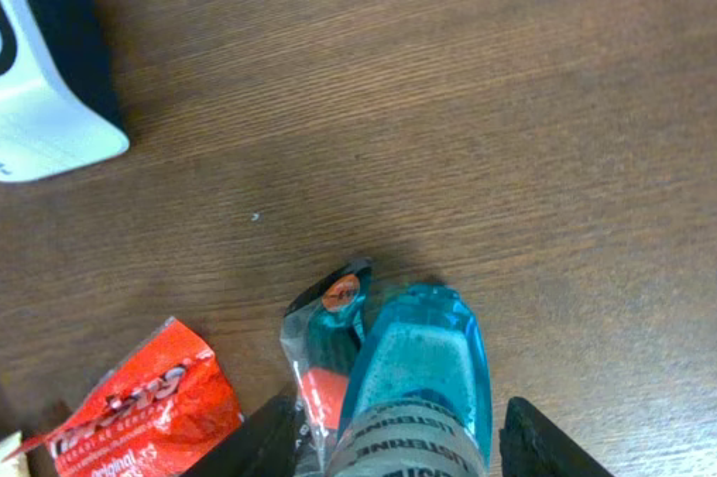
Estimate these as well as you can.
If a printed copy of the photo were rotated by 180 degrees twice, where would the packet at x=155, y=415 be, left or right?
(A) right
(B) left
B
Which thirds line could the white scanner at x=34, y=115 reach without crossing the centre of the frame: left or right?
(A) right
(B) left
B
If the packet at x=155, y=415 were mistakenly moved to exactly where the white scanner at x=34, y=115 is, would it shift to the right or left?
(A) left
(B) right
A
